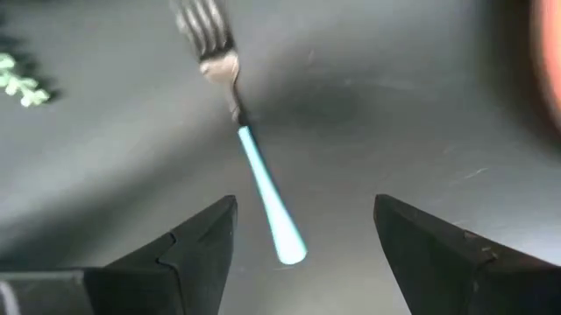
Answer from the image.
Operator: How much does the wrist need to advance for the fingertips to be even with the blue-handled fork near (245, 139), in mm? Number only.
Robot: 95
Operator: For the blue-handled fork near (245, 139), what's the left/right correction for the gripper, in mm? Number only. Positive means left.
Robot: 36
